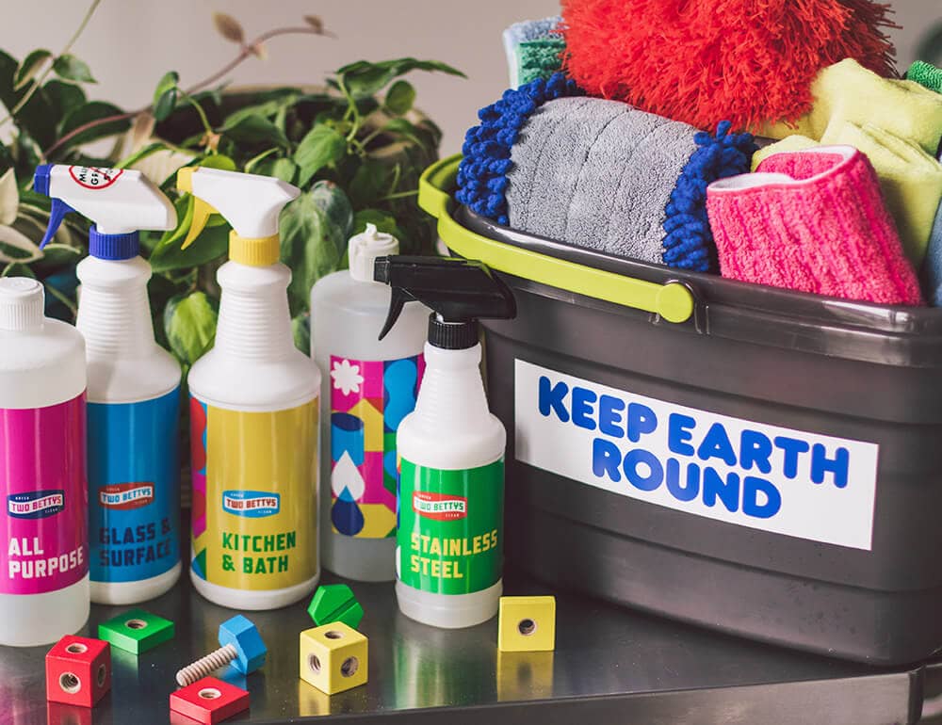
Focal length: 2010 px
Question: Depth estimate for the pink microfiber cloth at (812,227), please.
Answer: 1.18 m

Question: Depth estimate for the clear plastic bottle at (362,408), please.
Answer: 1.34 m

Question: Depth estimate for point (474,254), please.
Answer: 1.31 m

